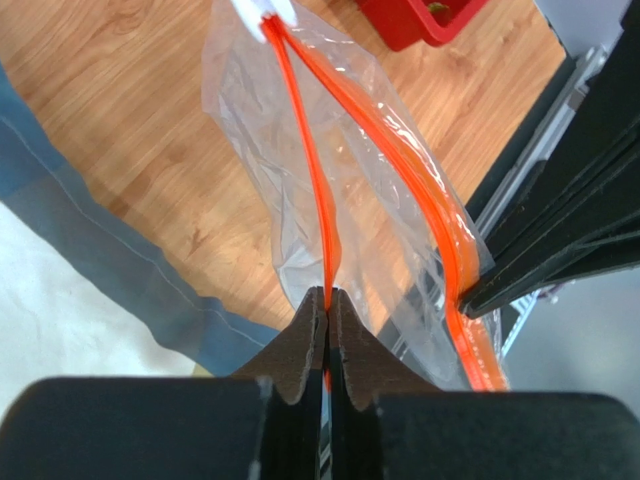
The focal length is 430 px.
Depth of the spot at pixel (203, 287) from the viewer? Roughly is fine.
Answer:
around 38 centimeters
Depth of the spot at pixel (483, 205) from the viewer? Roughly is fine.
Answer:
around 52 centimeters
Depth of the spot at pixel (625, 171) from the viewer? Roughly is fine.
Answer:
around 11 centimeters
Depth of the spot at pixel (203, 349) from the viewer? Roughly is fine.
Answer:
around 28 centimeters
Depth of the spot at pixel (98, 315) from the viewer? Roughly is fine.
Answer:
around 23 centimeters
